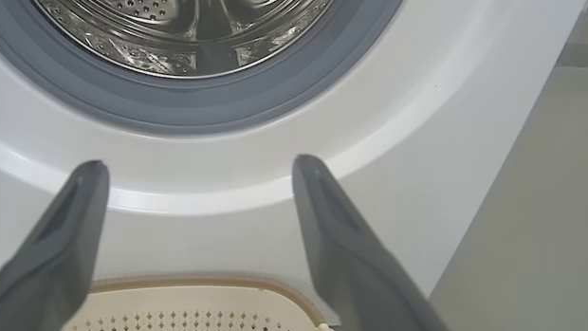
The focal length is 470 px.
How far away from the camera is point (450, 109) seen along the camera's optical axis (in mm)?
402

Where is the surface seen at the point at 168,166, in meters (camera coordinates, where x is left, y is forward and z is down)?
(0.110, 0.410, 0.003)

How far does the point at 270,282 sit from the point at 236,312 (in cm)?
5.4

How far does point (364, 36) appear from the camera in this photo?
14.11 inches

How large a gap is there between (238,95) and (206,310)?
0.785 feet

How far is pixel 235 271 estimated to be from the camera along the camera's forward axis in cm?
49.9

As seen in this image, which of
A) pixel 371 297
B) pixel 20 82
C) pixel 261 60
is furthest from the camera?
pixel 261 60

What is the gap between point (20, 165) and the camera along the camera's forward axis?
0.36m

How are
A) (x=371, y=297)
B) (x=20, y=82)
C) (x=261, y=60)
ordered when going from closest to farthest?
(x=371, y=297), (x=20, y=82), (x=261, y=60)

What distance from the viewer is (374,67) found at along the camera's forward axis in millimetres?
381

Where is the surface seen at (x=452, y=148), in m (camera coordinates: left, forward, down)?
(-0.133, 0.431, -0.016)

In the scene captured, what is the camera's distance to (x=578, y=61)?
4.405 feet

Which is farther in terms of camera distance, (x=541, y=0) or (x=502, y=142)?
(x=502, y=142)

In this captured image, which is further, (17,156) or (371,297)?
(17,156)

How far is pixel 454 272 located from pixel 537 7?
45.1 centimetres

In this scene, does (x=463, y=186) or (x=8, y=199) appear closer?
(x=8, y=199)

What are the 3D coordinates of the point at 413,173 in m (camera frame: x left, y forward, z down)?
(-0.103, 0.445, 0.005)

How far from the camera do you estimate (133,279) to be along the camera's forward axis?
0.47 metres

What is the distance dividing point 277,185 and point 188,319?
0.18 m

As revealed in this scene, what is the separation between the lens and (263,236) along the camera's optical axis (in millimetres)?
469

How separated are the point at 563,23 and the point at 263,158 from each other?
9.93 inches

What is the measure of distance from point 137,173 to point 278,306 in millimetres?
198

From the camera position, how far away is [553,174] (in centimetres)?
94.6
